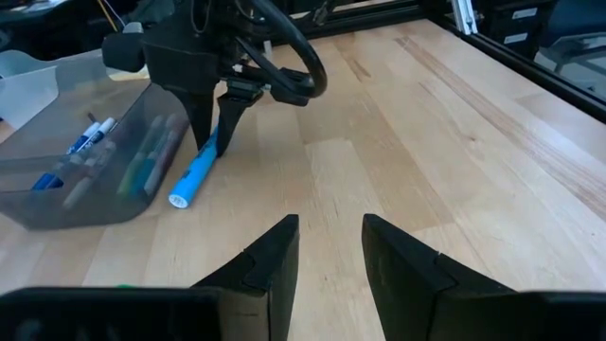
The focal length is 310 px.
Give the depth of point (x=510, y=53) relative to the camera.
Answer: Roughly 16.2 inches
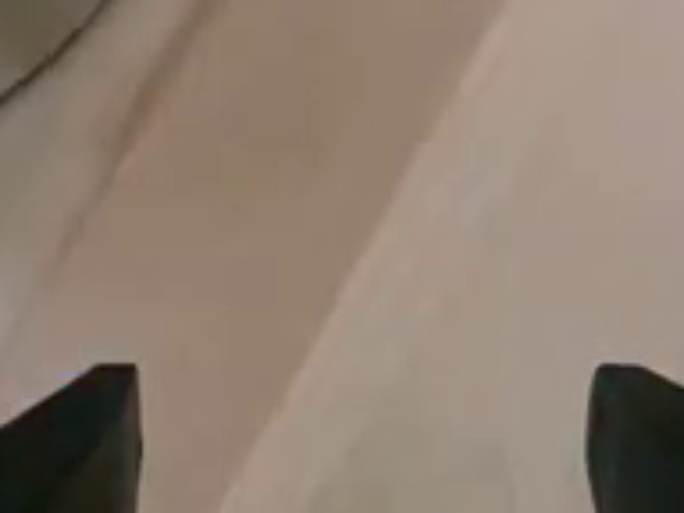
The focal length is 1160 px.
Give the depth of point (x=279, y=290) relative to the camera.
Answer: Roughly 6.5 inches
